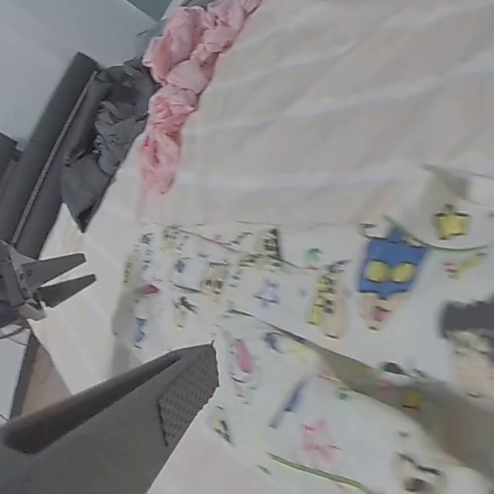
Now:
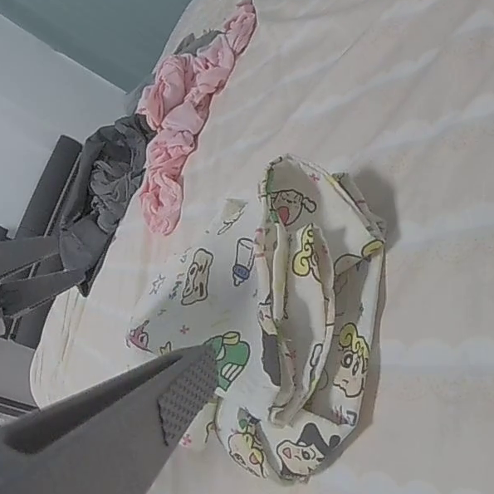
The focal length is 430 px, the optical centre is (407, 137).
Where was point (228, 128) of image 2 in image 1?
[228, 97]
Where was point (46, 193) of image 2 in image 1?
[56, 111]
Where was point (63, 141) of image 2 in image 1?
[78, 58]
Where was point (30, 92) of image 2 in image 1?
[49, 8]
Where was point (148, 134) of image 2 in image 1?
[153, 84]
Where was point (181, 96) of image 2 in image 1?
[187, 52]
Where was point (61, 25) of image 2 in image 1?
out of view
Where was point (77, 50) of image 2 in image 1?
out of view
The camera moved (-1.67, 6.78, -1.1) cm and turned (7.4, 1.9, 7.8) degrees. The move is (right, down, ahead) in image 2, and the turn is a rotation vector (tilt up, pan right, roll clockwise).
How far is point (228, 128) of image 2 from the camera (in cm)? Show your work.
In image 1: (228, 97)
Lens distortion: too large to triangulate
Depth ≈ 57.7 cm
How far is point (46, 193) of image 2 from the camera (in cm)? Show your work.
In image 1: (56, 111)
Lens distortion: too large to triangulate
Depth ≈ 198.0 cm
